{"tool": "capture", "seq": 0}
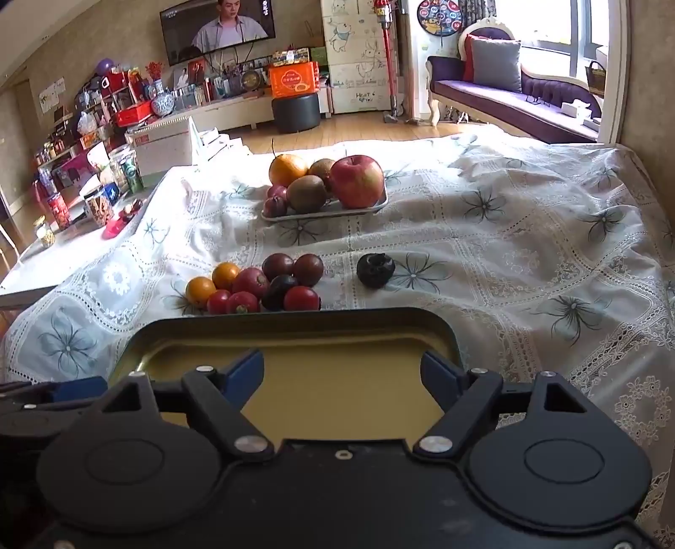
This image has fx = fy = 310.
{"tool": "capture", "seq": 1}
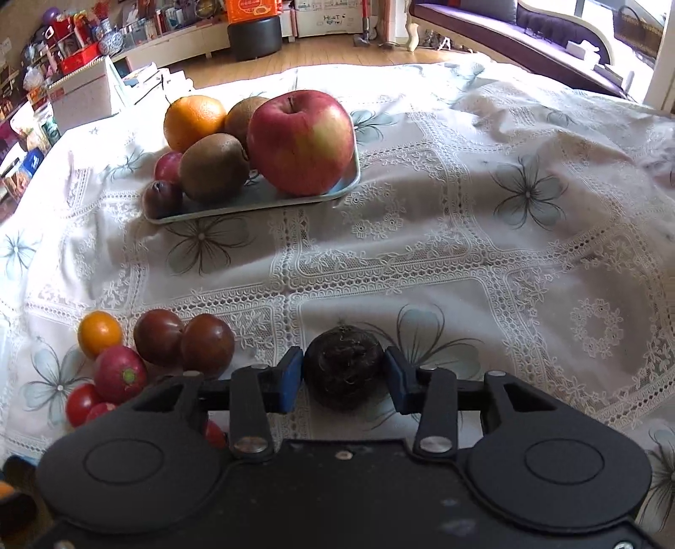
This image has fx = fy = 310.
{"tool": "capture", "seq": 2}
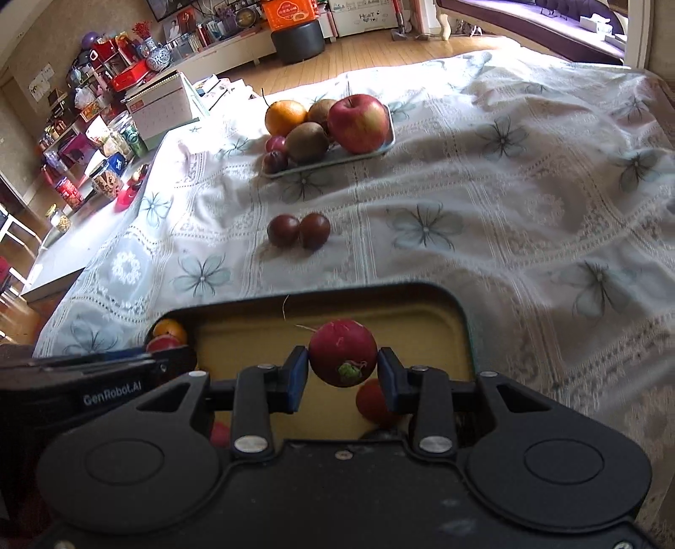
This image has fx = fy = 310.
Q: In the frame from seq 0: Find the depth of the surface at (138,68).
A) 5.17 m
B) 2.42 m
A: B)
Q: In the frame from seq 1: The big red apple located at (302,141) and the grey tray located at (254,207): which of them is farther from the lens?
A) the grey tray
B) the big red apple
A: A)
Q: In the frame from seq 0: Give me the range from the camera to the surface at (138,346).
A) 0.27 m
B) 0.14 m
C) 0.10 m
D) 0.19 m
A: A)
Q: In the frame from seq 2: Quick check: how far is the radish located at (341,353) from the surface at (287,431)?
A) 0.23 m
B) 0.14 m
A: B)
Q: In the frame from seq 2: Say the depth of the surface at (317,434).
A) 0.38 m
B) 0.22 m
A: B)
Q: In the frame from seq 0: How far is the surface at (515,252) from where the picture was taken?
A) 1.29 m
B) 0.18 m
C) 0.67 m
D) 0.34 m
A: D)
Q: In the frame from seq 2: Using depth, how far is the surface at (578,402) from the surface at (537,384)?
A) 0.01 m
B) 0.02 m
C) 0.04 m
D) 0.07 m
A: C)
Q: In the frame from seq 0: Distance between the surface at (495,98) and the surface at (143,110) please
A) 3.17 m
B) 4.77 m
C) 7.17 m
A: A)
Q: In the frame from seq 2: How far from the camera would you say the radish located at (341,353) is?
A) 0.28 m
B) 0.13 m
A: B)
